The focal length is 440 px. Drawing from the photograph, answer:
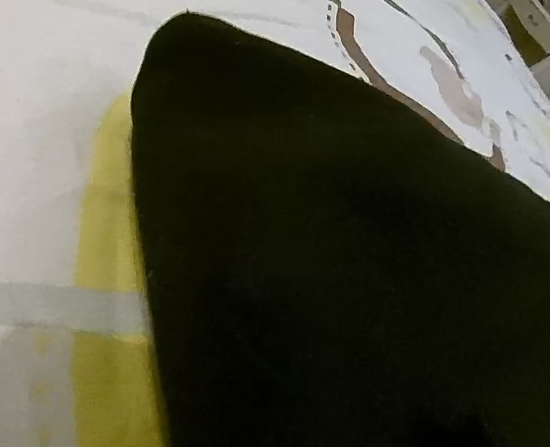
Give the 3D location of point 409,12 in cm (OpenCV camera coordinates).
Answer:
(16.4, -28.7, 52.3)

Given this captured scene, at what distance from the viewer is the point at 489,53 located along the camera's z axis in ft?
2.66

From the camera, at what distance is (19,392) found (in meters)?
0.09

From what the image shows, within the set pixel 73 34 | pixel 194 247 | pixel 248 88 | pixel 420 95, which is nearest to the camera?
pixel 194 247

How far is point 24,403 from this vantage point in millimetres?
91

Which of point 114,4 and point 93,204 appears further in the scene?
point 114,4

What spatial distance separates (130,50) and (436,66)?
1.271 ft

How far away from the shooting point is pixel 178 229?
12.1cm

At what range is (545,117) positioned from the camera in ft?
3.10

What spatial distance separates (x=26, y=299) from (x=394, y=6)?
0.52 m

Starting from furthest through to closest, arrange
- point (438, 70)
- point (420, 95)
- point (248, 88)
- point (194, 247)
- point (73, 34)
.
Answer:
1. point (438, 70)
2. point (420, 95)
3. point (73, 34)
4. point (248, 88)
5. point (194, 247)

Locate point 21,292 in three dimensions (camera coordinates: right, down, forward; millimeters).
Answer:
(-70, 16, 107)

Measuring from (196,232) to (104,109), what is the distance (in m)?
0.08

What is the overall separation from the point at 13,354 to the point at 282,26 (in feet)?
0.83

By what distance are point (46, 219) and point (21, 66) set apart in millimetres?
71

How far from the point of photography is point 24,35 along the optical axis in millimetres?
151

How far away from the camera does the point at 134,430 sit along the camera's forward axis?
10.3 cm

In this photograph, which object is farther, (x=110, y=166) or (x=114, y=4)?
(x=114, y=4)

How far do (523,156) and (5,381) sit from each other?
61.9 cm

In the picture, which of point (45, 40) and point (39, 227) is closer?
point (39, 227)

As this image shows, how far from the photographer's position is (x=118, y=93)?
16.6 cm

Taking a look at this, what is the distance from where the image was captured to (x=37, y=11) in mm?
161

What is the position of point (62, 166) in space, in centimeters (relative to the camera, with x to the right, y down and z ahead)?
(-7.1, -2.1, 13.5)
